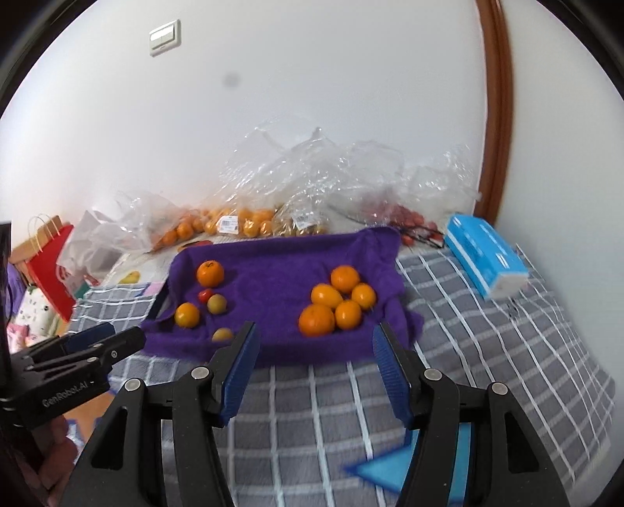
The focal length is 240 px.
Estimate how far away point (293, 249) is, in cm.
39.8
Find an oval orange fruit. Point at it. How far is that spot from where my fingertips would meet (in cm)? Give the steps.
Where the fingertips would meet: pixel (318, 332), depth ≈ 12.9 cm
Oval orange fruit: pixel (317, 321), depth ≈ 26.3 cm
Forward = object depth − fingertip depth = 26.3 − 12.9 = 13.4 cm
Right of the fingertips ≈ 0.0 cm
Down from the fingertips ≈ 2.5 cm
Total distance = √(forward² + right² + down²) = √(13.4² + 0.0² + 2.5²) = 13.6 cm
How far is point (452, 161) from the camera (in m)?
0.41
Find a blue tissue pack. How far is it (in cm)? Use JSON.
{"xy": [495, 268], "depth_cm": 26.5}
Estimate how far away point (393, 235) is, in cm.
39.9
